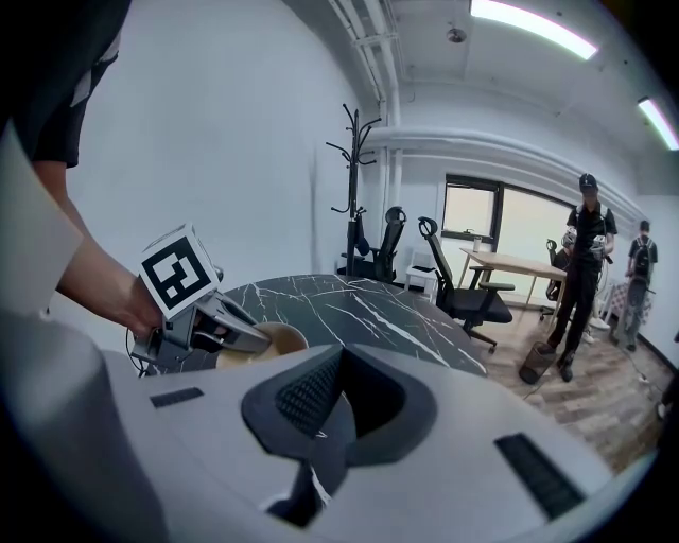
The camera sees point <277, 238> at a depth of 90.1 cm.
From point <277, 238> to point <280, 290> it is 44.1 cm.
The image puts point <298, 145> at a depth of 89.6 cm.
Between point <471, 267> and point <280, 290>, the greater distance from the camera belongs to point <471, 267>.
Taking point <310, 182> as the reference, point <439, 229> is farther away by 92.6 cm.
